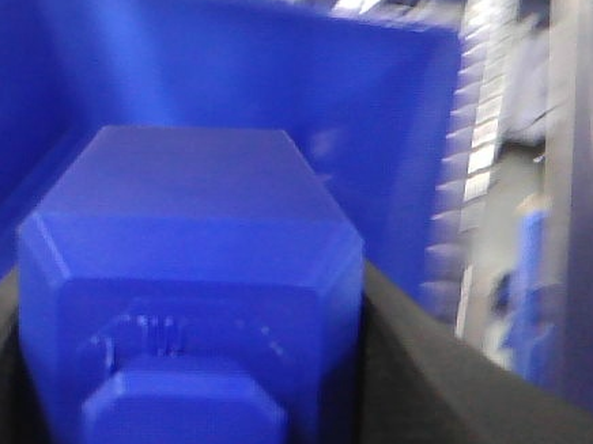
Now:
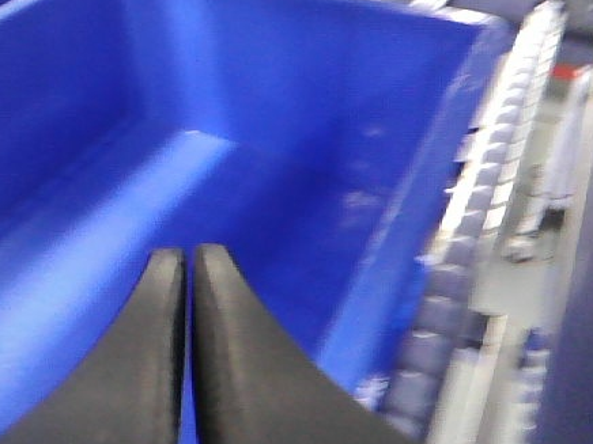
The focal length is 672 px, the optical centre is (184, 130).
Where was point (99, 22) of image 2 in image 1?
[25, 39]
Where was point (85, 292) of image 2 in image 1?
hidden
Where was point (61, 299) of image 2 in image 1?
hidden
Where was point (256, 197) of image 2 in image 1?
hidden
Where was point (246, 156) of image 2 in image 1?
hidden
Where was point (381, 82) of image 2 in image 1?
[339, 89]
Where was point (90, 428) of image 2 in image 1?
on the gripper
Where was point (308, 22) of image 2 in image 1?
[256, 29]
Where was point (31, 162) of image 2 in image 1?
out of view
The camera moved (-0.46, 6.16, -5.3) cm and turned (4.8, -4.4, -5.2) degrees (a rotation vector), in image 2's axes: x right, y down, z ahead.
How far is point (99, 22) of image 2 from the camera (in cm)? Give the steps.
Match in image 1: (25, 39)
Lens distortion: small
With the camera's turn undone = (25, 39) rotated by (-4.8, 4.4, 5.2) degrees = (86, 85)
Disparity in y = 85 − 22 = 63 px
Pixels from centre = 85 − 130 = -45 px
Depth = (focal length × move down − pixels from centre × move ahead) ÷ disparity = (672 × 6.16 − (-45) × (-5.3)) ÷ 63 = (4139.52 − 238.5) ÷ 63 = 3901.02 ÷ 63 = 61.9 cm
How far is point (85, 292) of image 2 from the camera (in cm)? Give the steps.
Match in image 1: hidden, so can't triangulate
Estimated depth ≈ 49.9 cm
